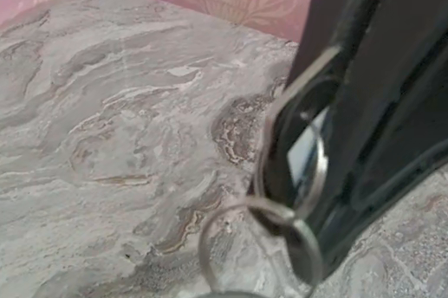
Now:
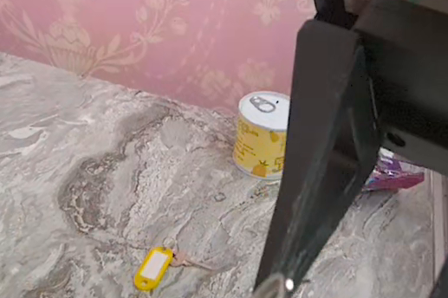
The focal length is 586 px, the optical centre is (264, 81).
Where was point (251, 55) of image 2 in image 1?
hidden
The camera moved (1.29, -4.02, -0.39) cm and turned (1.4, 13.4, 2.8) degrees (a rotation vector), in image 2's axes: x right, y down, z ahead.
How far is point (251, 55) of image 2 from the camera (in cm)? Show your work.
Match in image 1: hidden, so can't triangulate
Depth ≈ 79.1 cm
